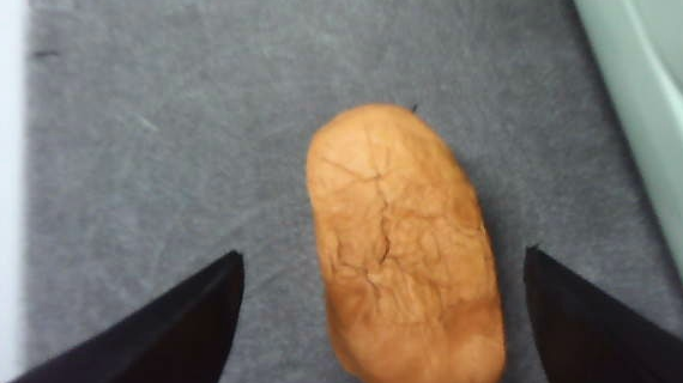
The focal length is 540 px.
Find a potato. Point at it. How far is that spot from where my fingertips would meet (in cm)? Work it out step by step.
Where the fingertips would meet: pixel (387, 267), depth ≈ 12.3 cm
Potato: pixel (400, 259), depth ≈ 14.4 cm
Forward = object depth − fingertip depth = 14.4 − 12.3 = 2.1 cm
Right of the fingertips ≈ 0.4 cm
Down from the fingertips ≈ 0.3 cm
Distance = √(forward² + right² + down²) = √(2.1² + 0.4² + 0.3²) = 2.2 cm
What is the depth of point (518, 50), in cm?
22.3
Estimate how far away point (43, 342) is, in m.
0.171
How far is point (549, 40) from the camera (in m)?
0.225
